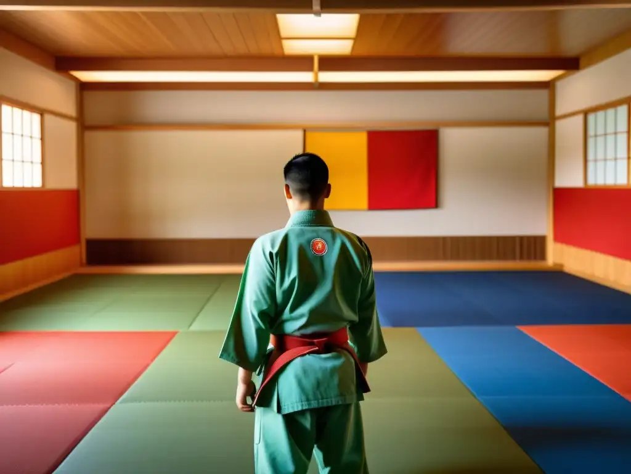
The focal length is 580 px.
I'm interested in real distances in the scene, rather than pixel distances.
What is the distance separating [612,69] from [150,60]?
17.2ft

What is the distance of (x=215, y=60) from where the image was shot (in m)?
7.03

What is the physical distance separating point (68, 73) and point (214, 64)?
1.85m

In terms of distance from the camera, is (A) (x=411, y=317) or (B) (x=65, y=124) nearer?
(A) (x=411, y=317)

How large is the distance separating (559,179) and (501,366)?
4.85 meters

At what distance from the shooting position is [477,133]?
7.89m

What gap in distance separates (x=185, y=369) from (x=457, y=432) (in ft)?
5.46

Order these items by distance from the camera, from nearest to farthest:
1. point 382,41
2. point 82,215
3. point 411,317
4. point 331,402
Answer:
point 331,402, point 411,317, point 382,41, point 82,215

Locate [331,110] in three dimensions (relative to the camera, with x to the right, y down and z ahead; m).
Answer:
(0.22, -1.70, 7.78)

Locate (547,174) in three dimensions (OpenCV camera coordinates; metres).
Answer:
(3.18, -0.85, 7.91)

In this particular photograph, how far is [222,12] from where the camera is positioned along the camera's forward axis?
15.3 ft

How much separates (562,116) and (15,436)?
7119 millimetres

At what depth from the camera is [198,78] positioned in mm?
7484

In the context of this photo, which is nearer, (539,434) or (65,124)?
(539,434)

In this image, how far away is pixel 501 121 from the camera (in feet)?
25.8

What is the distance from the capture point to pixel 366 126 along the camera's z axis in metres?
7.79

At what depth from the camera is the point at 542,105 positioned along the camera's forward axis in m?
7.87

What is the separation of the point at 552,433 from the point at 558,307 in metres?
2.91

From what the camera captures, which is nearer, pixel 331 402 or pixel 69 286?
pixel 331 402

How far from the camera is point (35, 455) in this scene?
2.34 metres

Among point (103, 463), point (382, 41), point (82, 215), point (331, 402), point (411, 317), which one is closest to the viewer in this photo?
point (331, 402)

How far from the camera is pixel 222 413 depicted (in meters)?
2.78

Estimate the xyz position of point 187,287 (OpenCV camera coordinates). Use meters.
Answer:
(-1.37, 0.54, 6.21)
